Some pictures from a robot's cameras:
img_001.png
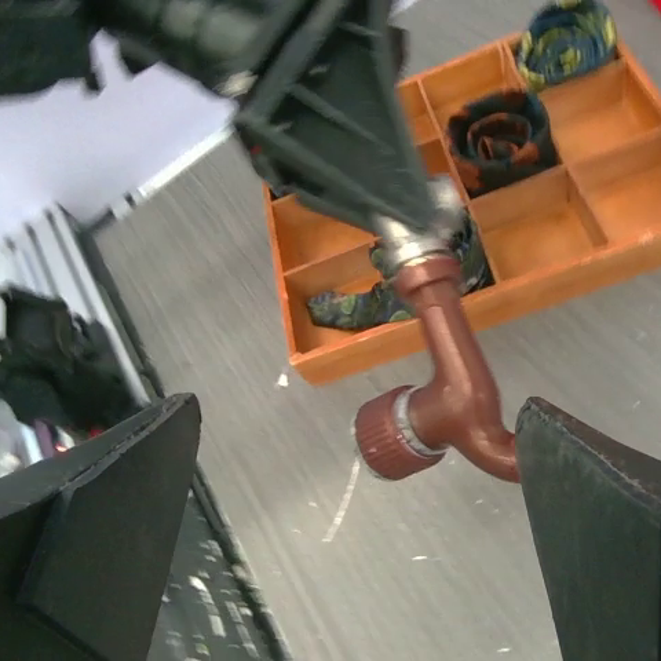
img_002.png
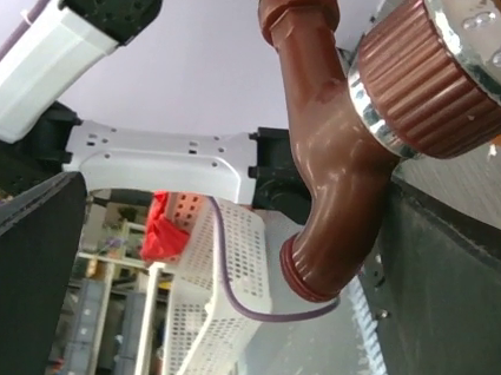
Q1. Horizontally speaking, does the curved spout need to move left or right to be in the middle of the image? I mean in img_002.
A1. left

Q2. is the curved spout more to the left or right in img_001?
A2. right

